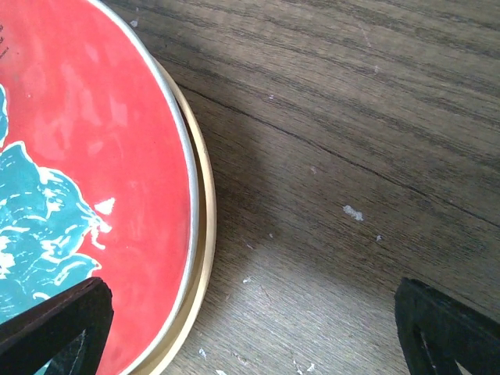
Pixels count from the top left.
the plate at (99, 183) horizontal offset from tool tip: left: 79 mm
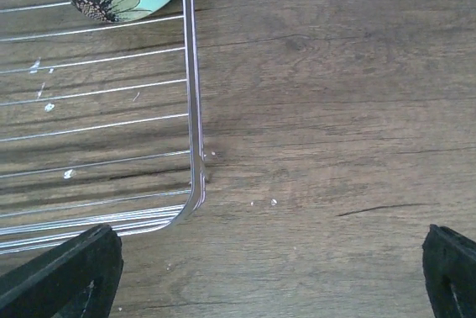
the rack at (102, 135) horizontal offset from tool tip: left: 149 mm
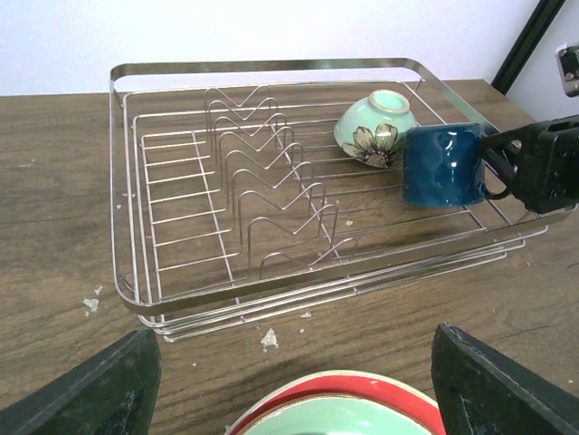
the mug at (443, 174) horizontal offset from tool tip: right: 158 mm
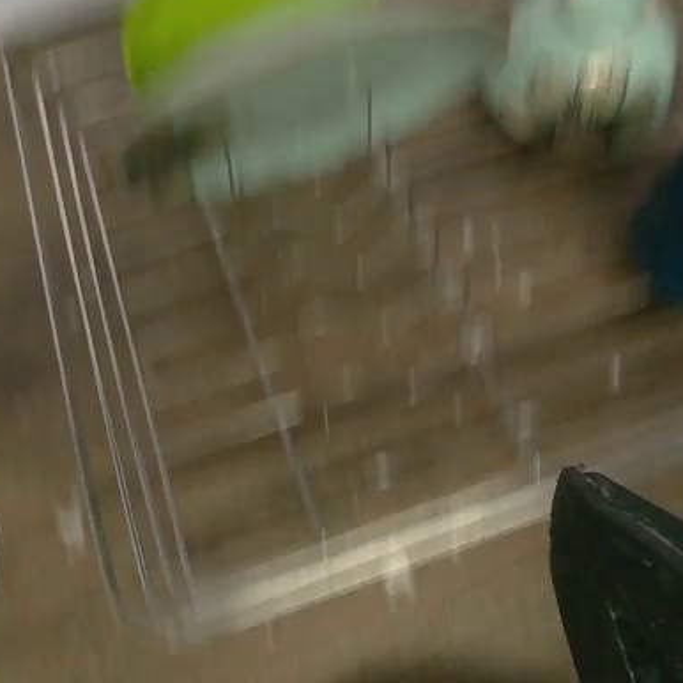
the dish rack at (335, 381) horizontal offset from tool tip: right: 37 mm
